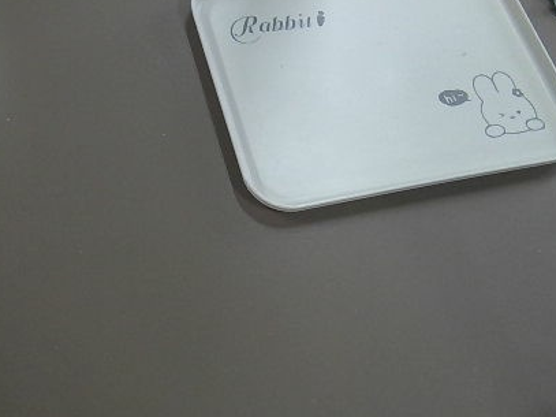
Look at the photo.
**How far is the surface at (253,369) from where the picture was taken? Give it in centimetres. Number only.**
40.8

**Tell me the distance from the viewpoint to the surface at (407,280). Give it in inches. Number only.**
18.1

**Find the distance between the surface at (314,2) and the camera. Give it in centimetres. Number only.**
56.2

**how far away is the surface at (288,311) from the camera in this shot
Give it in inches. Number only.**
17.0

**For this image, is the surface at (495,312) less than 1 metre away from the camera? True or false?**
true

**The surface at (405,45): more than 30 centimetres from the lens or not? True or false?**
true

